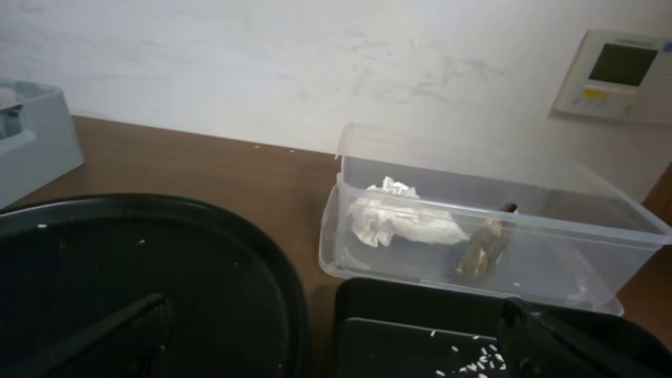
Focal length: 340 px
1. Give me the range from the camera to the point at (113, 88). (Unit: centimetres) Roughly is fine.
61 cm
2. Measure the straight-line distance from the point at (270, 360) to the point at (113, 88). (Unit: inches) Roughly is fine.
23 in
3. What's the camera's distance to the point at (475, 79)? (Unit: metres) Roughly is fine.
0.55 m
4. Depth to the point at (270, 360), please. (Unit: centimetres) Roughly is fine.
26 cm
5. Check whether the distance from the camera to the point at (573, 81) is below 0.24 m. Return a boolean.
False
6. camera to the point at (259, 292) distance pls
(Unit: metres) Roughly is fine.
0.32 m
